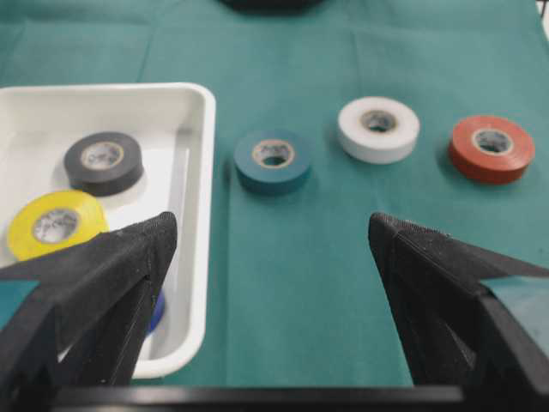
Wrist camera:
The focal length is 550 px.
Query: Distance from camera: which is greater, the spot at (514,218) or the spot at (226,348)?
Result: The spot at (514,218).
Query: So how far away from us is the teal tape located at (273,160) in this picture? (Unit: centimetres) A rough figure will do.
Result: About 51 cm.
Query: What is the depth value of the spot at (530,304)? (Unit: centimetres) A rough figure will do.
Result: About 9 cm.
Query: Along the viewing direction, how far away is the spot at (349,125)? (Unit: centimetres) A rough figure will do.
Result: About 52 cm.
Query: How far does the spot at (349,125) sit from the teal tape located at (273,160)? (Unit: centimetres) A rough figure will do.
Result: About 8 cm.
